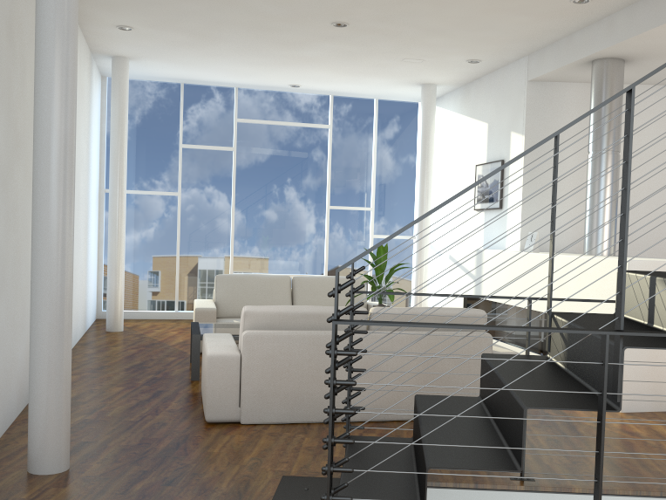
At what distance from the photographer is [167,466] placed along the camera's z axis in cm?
303

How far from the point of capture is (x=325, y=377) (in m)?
3.77

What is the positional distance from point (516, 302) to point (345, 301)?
158 cm

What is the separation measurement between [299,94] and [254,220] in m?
1.41

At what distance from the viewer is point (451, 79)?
721cm

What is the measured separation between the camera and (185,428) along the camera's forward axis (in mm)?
3622

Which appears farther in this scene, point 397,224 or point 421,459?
point 397,224

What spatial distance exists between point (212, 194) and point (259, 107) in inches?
40.6

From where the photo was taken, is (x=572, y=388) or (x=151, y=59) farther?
(x=151, y=59)

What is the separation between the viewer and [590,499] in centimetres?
286

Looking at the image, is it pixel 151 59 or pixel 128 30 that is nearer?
pixel 128 30

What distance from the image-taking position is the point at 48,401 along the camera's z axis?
2888mm

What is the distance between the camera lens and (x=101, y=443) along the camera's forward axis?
10.9 feet

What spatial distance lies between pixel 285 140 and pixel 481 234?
2469mm

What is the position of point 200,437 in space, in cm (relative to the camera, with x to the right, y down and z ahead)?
(-59, 84, 346)

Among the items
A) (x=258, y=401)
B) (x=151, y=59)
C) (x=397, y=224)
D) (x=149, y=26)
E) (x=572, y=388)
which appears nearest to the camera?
(x=572, y=388)

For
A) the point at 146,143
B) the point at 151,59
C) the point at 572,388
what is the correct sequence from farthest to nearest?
the point at 146,143
the point at 151,59
the point at 572,388

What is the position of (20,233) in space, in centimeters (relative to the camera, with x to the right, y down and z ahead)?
(-148, -8, 374)

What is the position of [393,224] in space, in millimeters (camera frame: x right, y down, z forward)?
(669, -278, 8500)

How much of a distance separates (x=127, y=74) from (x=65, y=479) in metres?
4.76

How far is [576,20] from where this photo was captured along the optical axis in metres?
5.11

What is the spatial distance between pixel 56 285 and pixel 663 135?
195 inches

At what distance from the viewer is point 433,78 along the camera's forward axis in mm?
7207
